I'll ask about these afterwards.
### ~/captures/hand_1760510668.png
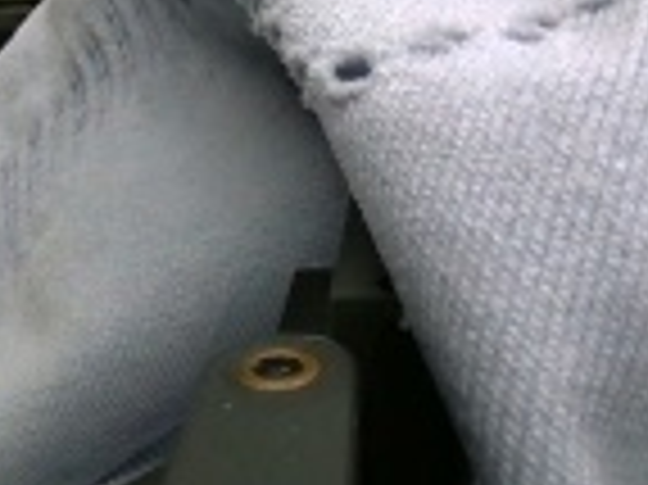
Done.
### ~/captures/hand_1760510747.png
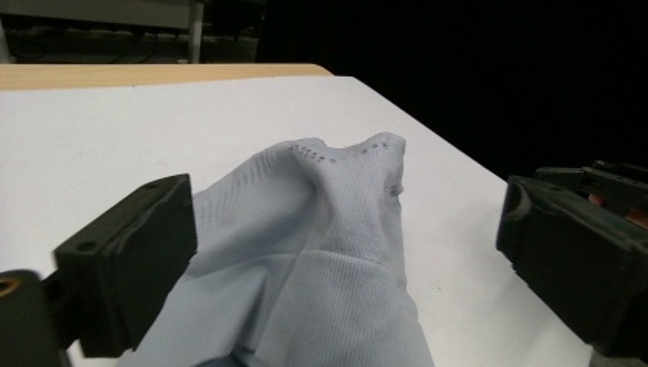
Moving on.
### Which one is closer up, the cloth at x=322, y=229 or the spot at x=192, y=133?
the cloth at x=322, y=229

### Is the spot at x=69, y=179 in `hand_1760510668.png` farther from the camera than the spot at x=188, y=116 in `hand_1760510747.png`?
no

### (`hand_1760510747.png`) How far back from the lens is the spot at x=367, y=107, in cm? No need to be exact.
56 cm

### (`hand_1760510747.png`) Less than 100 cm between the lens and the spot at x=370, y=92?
yes

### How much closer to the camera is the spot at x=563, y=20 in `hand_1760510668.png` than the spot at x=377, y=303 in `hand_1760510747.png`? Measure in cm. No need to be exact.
5 cm

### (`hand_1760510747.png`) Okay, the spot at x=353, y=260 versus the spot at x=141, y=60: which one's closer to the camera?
the spot at x=353, y=260

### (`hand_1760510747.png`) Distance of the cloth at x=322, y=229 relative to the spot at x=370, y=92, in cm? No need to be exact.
50 cm

